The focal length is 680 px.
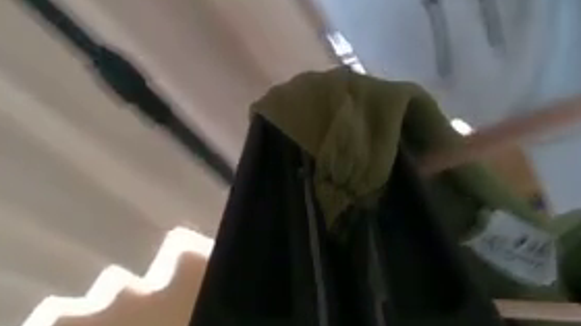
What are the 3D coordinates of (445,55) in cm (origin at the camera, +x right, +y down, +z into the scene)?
(14.4, -10.1, 62.8)

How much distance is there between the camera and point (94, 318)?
1.452 meters

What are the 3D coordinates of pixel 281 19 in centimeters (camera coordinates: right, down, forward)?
(-1.2, -18.8, 87.3)

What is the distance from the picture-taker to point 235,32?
86.8 centimetres

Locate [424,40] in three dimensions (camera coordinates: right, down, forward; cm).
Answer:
(12.5, -11.6, 63.3)

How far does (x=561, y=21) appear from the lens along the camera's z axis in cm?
46.0

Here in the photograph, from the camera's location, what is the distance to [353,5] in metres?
0.658

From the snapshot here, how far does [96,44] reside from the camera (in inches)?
20.17

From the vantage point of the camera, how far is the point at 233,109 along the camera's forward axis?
3.301 feet

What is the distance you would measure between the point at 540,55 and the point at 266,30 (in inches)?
17.48

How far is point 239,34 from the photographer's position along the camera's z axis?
0.871 meters

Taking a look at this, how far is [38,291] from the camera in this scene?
1.305 metres

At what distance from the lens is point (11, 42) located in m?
0.759
